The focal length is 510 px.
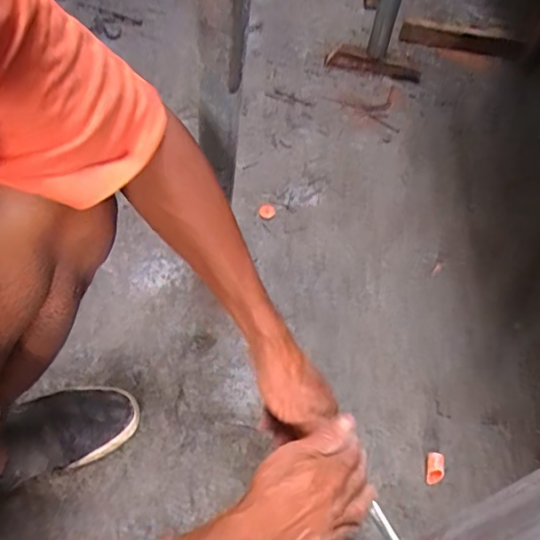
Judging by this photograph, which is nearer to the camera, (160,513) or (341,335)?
(160,513)

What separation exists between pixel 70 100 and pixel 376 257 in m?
0.62

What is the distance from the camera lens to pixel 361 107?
1104 mm

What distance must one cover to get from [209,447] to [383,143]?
2.297 ft

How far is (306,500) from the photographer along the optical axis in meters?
0.43

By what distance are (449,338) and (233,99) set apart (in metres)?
0.49

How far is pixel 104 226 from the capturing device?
417 mm

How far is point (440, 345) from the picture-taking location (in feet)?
2.50

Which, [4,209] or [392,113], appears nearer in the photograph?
[4,209]

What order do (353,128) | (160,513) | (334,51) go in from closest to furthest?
(160,513) → (353,128) → (334,51)

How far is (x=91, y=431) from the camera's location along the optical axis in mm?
610

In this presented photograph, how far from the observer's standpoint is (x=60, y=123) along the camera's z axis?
0.32 meters

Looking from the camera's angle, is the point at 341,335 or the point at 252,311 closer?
the point at 252,311

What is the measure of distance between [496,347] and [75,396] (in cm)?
61.5

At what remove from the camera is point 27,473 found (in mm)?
567

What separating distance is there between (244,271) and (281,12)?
1057 mm

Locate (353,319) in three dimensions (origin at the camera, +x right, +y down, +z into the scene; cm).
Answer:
(12.8, 7.6, 78.5)

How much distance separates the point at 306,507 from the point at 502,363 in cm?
47.7

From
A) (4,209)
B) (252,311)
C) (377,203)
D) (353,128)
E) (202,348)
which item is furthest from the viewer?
(353,128)

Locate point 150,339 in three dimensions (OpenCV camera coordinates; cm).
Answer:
(-17.3, 10.1, 73.8)

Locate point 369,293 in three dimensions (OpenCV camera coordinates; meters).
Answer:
(0.158, 0.037, 0.808)

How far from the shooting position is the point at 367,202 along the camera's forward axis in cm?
93.2

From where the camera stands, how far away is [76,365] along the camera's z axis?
702mm
